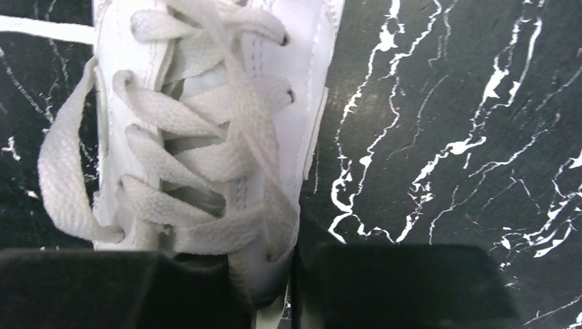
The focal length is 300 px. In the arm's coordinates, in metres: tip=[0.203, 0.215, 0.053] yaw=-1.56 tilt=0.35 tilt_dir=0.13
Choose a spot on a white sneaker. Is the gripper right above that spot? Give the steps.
White sneaker: at (206, 68)
Spot straight below the gripper: (280, 163)
Offset right in the image ≈ -0.014 m
Offset up in the image ≈ 0.072 m
Image right, in the arm's axes = (cos(yaw), sin(yaw)) = (cos(-1.56), sin(-1.56)) = (0.011, -1.000)
Image up, in the arm's axes = (-sin(yaw), cos(yaw)) = (1.000, 0.011)
Move = offset right × image right + offset up × image up = -0.014 × (0.011, -1.000) + 0.072 × (1.000, 0.011) = (0.072, 0.015) m
Goal = tip + move = (0.203, 0.215) + (0.072, 0.015) = (0.275, 0.230) m
Distance to move = √(0.072² + 0.015²) = 0.074 m
Lined up (within 0.02 m)? 0.074 ≥ 0.02, so no
